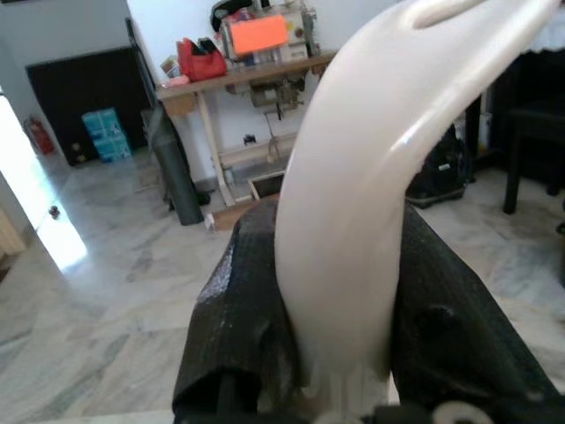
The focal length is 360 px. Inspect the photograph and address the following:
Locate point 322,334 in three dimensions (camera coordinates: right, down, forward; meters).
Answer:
(0.007, 0.023, 0.064)

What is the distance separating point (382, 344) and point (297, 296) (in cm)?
1.9

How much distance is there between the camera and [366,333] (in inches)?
2.54

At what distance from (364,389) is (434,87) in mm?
68

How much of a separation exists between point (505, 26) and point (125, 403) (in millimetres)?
1213

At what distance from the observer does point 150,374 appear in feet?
3.55

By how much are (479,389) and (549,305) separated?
1263mm

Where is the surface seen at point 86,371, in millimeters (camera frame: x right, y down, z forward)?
(-631, 525, 1131)

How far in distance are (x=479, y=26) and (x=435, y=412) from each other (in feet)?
0.29

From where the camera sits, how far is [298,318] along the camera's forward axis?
6.5cm

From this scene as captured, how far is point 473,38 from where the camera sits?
7.9 centimetres

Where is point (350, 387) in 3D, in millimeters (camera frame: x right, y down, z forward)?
(13, 35, 69)

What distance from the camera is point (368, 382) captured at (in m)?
0.07

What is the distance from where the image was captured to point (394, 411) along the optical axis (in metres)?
0.07

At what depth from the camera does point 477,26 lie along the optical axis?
79mm

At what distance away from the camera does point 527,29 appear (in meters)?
0.08

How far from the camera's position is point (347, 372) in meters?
0.07
